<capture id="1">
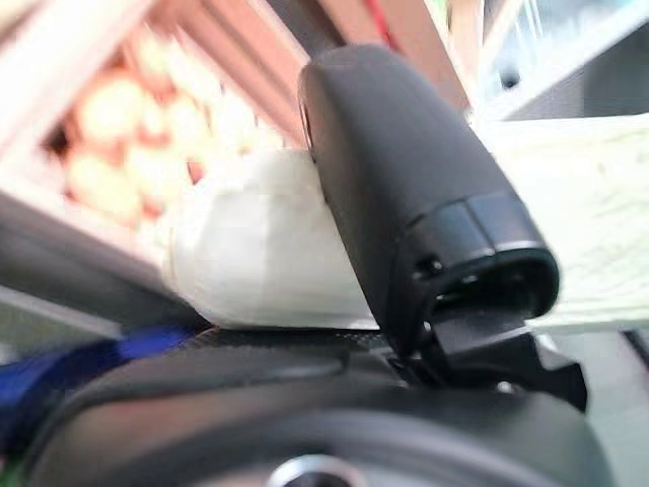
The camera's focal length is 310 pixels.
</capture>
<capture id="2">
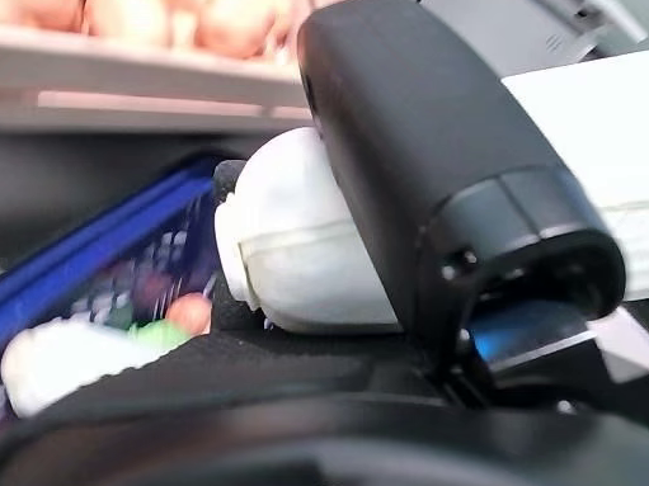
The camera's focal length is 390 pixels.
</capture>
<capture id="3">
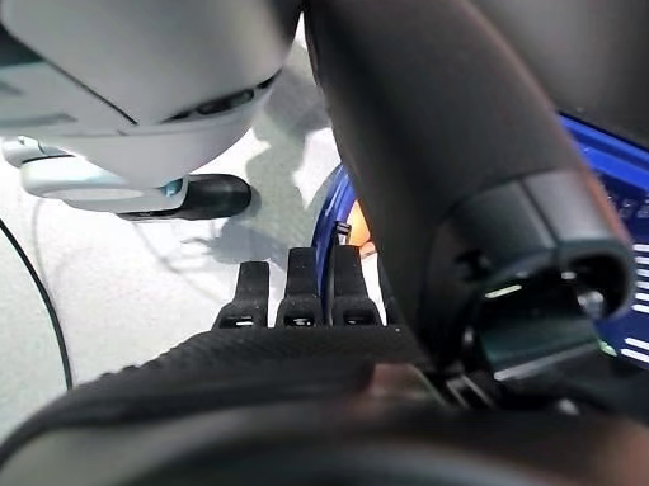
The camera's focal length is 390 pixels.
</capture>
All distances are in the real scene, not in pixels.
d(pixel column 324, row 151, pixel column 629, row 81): 39.8 cm
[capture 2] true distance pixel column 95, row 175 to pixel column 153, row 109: 13.6 cm
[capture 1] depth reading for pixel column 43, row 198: 23.3 cm
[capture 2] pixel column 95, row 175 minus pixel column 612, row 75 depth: 31.7 cm
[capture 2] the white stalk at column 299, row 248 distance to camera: 9.4 cm
